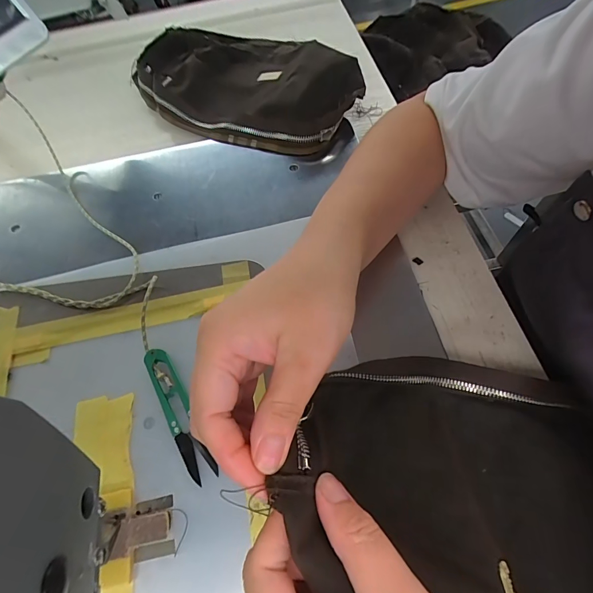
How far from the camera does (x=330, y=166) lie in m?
0.395

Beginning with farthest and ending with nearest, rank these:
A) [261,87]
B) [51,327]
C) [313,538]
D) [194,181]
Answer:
1. [261,87]
2. [194,181]
3. [51,327]
4. [313,538]

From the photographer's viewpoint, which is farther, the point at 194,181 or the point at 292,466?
the point at 194,181

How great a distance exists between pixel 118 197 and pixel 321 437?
1.092 ft

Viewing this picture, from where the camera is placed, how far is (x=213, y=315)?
0.524 feet

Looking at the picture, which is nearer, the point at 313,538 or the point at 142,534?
the point at 313,538

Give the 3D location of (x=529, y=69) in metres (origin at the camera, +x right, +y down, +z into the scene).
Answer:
(0.148, -0.144, 0.223)

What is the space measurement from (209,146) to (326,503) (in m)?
0.387

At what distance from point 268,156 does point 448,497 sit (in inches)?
13.83

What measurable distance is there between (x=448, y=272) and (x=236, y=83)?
0.358 metres

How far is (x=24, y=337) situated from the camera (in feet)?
1.016

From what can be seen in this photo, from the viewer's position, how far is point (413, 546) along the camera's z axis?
157 millimetres

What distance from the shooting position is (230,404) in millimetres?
154

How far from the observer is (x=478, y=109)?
249 mm

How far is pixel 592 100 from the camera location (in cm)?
20.1

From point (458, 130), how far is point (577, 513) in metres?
0.264

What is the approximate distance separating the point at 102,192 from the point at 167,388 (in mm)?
240

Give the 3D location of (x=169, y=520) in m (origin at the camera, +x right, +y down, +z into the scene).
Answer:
(-0.085, 0.150, 0.236)

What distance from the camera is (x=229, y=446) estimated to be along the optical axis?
0.490 ft

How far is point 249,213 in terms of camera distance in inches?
13.99

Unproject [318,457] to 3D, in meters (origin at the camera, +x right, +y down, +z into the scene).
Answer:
(0.011, 0.078, 0.169)

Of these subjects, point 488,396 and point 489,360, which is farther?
point 489,360

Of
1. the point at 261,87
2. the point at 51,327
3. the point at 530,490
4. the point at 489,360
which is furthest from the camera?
the point at 261,87
